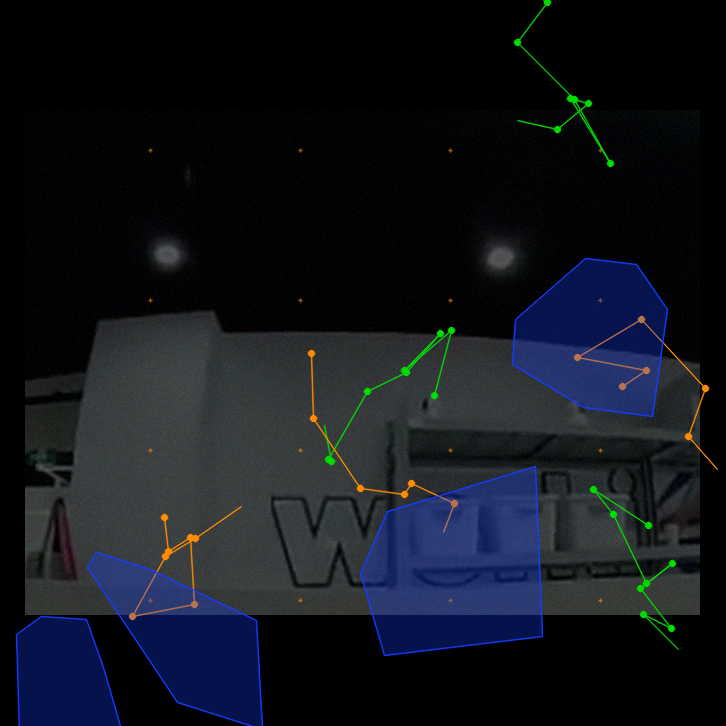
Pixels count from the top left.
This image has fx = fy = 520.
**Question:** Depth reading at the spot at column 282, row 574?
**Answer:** It's about 2.4m away.

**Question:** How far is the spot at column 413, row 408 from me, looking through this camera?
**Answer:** It's 2.2m away.

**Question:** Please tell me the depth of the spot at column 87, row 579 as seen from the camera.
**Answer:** Depth: 2.1m.

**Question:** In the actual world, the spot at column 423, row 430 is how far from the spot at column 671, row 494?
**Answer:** roughly 1.7m

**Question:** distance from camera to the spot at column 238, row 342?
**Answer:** Its depth is about 2.9m.

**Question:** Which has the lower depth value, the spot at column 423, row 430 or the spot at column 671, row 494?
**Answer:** The spot at column 423, row 430 is closest.

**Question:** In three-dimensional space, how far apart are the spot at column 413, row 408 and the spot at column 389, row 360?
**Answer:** The distance is about 0.7m.

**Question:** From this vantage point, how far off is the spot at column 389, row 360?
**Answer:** 2.9m.

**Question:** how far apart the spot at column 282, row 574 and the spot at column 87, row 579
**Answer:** I get 1.0m.

